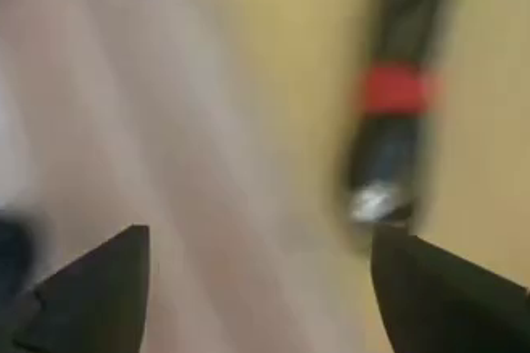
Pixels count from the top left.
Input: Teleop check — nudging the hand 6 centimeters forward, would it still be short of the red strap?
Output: yes
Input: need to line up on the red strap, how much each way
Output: 6.4 centimeters to the right and 0.7 centimeters up in the gripper's frame.
